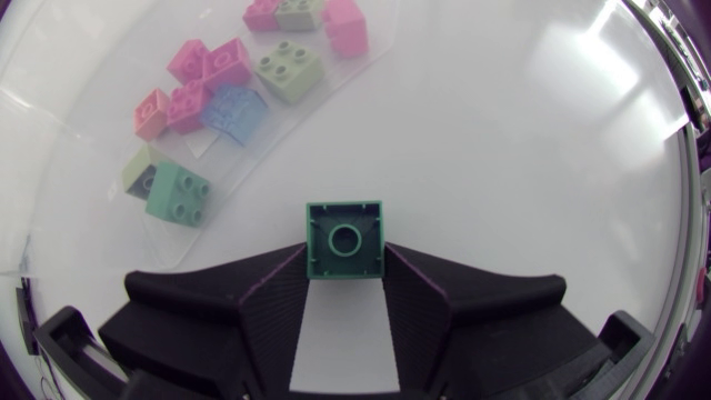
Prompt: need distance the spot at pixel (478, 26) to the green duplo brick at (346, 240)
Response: I get 0.193 m.

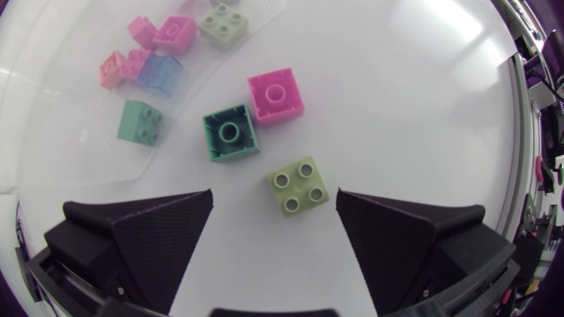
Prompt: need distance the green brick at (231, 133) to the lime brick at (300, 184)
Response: I get 0.057 m.

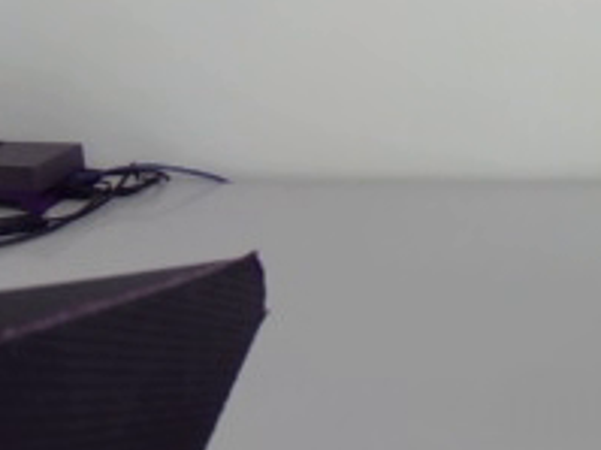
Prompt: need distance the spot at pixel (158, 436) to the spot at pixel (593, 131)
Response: I get 0.748 m.

